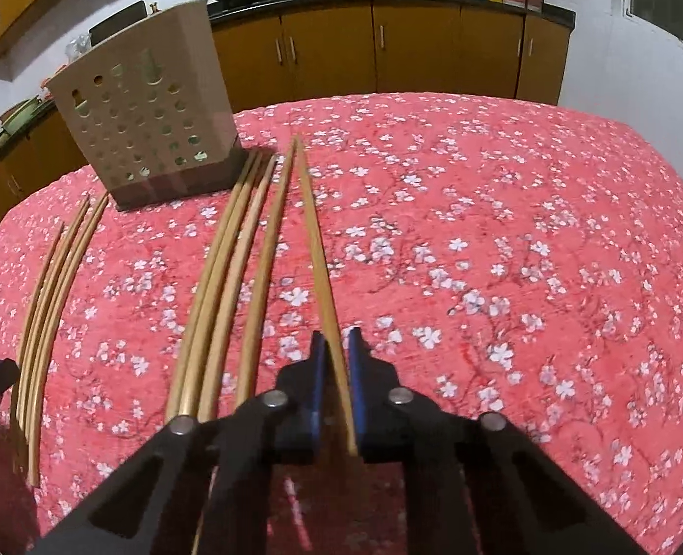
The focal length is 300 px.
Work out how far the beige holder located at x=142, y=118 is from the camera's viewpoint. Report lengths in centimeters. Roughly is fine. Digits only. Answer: 15
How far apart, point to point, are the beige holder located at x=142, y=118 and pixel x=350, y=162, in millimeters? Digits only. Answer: 159
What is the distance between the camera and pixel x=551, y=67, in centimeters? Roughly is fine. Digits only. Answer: 105
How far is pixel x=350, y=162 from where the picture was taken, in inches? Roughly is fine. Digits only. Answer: 9
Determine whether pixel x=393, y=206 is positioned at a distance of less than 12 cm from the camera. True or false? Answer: False.
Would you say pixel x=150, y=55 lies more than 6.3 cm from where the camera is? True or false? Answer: True.
